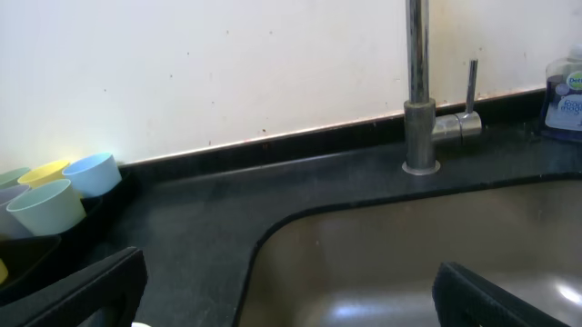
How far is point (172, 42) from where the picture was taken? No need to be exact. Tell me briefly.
Point (172, 42) appears at a camera distance of 47 cm.
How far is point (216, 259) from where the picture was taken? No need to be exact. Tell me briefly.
Point (216, 259) appears at a camera distance of 33 cm.
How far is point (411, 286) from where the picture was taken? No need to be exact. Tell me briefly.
Point (411, 286) appears at a camera distance of 32 cm.
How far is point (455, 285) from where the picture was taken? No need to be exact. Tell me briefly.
Point (455, 285) appears at a camera distance of 9 cm.
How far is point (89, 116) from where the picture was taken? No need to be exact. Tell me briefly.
Point (89, 116) appears at a camera distance of 56 cm.
